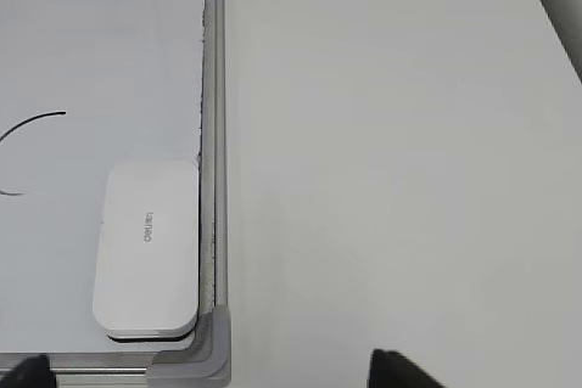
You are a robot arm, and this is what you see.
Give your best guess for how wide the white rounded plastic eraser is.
6 cm
